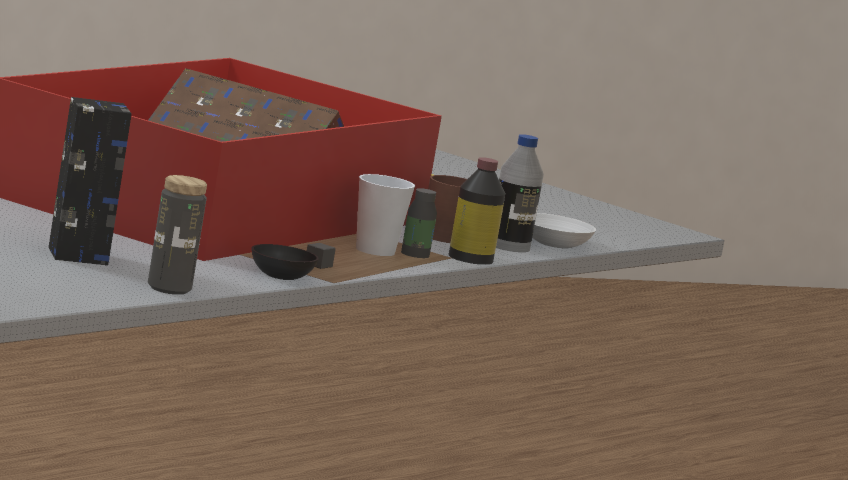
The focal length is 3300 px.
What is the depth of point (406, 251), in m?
4.859
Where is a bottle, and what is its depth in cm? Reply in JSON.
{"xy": [478, 215], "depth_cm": 486.7}
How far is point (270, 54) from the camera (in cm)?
766.8
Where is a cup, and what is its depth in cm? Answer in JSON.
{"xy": [381, 213], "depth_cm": 480.5}
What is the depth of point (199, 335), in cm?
704.8
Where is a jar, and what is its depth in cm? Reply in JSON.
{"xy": [177, 235], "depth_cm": 435.8}
